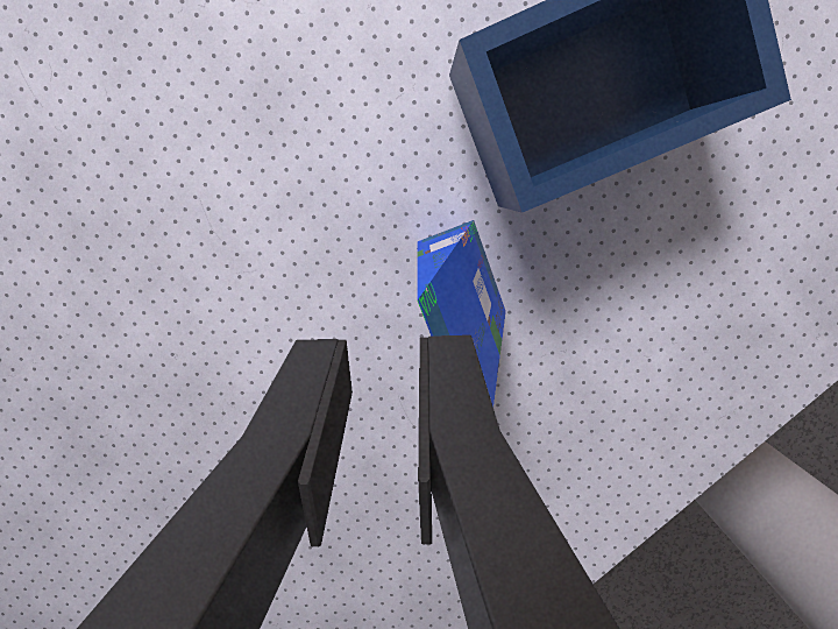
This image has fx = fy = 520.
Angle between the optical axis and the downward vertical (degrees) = 14 deg
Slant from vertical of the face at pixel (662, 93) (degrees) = 90 deg
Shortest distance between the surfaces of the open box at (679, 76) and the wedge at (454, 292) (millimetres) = 14 millimeters
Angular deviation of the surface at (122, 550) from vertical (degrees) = 90 deg
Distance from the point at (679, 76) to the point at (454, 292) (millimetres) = 173 millimeters
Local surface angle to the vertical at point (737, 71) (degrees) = 0 deg
